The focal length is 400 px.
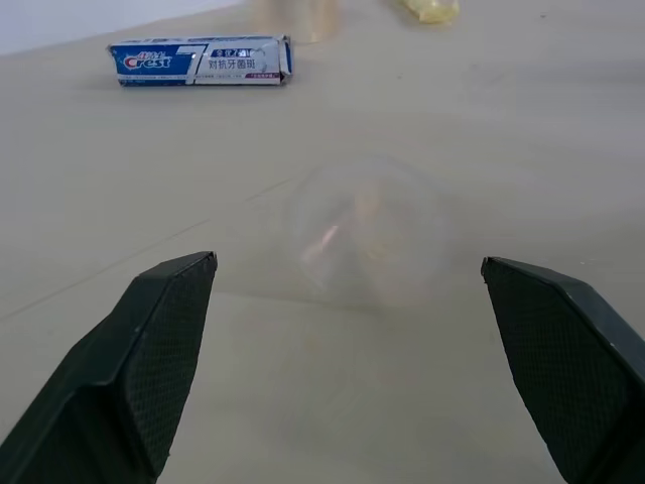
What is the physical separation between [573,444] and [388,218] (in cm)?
13.3

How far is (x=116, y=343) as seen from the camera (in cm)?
6.1

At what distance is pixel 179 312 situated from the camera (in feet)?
0.245

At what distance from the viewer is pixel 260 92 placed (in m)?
0.318

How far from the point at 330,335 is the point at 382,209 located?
0.079 m

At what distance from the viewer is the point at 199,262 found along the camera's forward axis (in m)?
0.090

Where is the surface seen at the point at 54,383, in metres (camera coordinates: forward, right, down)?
(0.056, -0.038, 0.020)

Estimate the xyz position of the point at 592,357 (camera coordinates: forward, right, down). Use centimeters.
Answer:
(6.3, 4.4, 1.8)

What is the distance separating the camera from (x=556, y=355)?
7.1 cm

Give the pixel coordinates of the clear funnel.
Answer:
[368, 237]

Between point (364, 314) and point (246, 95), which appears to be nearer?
point (364, 314)

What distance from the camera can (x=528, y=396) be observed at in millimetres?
79

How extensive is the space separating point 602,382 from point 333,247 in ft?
0.408

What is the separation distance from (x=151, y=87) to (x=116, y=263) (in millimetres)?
217

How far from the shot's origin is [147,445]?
0.206 feet

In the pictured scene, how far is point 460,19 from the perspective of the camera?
1.491 ft

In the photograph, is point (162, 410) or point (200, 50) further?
point (200, 50)

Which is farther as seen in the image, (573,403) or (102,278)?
(102,278)
